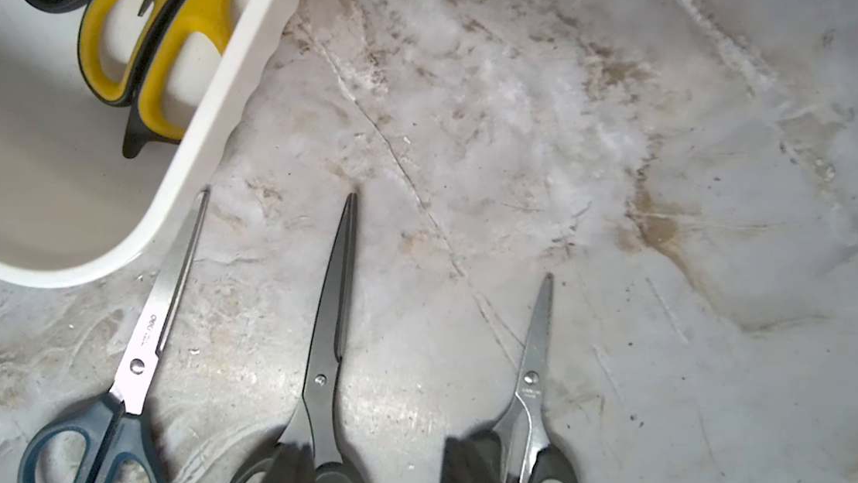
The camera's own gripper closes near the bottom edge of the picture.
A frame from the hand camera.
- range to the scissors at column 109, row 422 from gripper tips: 19 centimetres
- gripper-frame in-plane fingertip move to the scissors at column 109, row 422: left by 12 centimetres, then down by 11 centimetres
